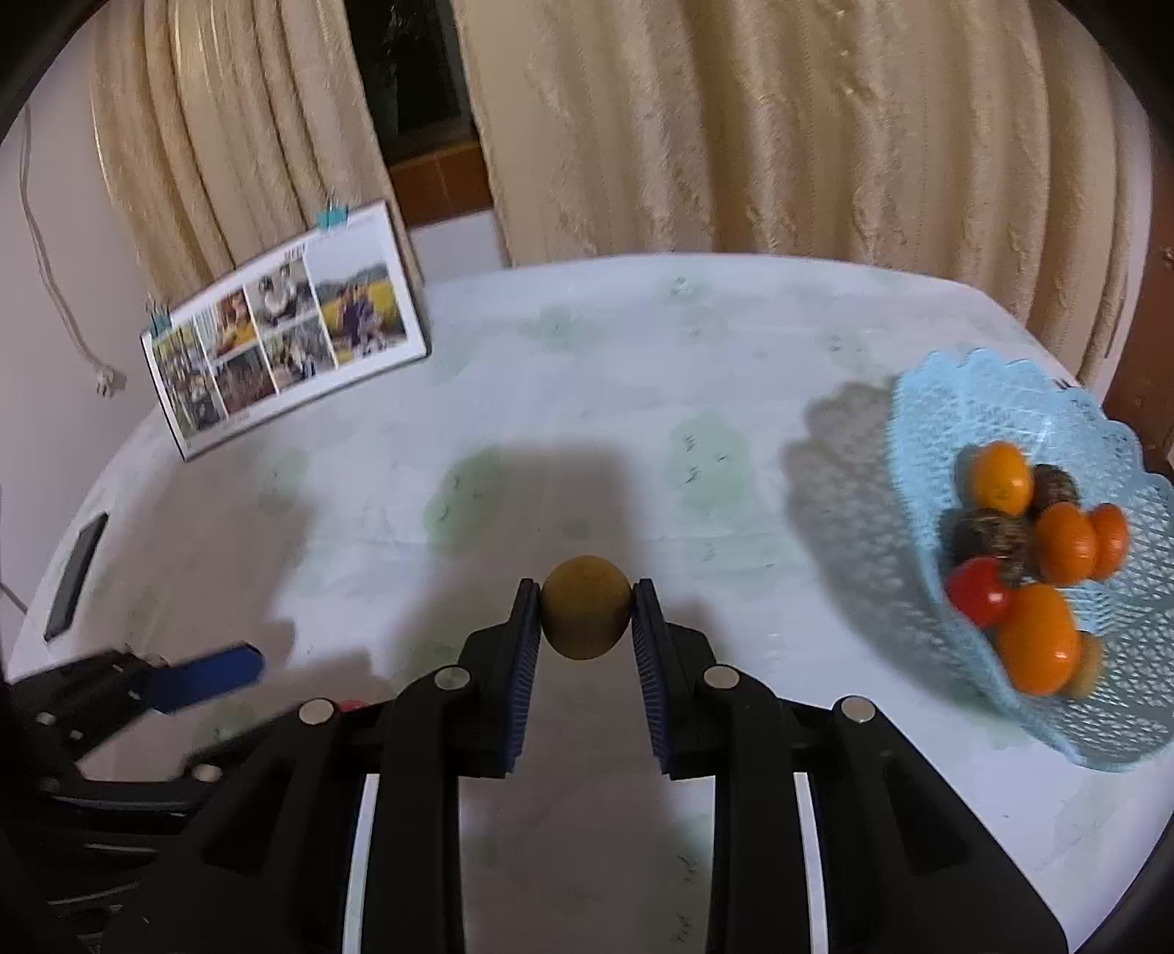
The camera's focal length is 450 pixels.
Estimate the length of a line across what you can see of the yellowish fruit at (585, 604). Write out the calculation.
Actual size: about 2.9 cm
Opposite edges: (585, 555), (585, 659)
Size in the image = 659 - 555 = 104 px
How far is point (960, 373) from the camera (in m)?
0.165
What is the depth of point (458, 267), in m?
0.688
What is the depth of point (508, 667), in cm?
8.2
